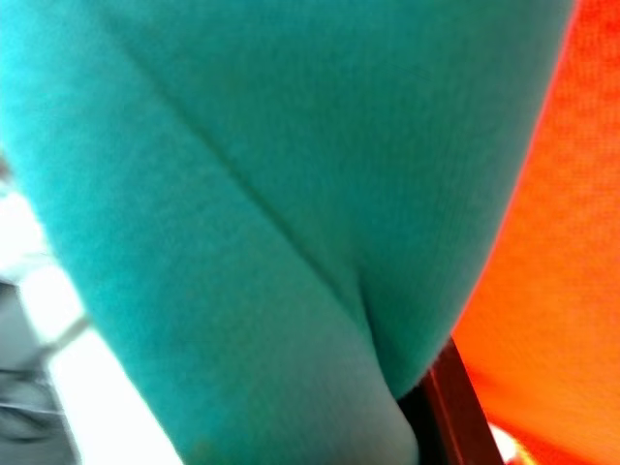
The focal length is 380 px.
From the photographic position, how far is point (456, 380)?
0.06 meters

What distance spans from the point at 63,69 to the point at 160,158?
0.02 meters

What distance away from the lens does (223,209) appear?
5.6 cm

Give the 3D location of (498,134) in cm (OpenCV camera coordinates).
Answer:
(3.0, -1.5, 5.8)

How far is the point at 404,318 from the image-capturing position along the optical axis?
2.39 inches

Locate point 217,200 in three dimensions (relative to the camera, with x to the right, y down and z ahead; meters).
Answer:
(-0.013, -0.005, 0.057)

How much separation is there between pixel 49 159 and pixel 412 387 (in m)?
0.07

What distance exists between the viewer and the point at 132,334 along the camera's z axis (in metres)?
0.06

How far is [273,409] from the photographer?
5.1 centimetres

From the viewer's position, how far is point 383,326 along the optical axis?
6.1 centimetres

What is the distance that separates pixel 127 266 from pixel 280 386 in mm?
28

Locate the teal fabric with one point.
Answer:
[242,195]

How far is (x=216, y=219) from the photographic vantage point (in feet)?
0.18

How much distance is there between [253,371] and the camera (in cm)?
5.2

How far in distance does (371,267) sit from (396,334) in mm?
12
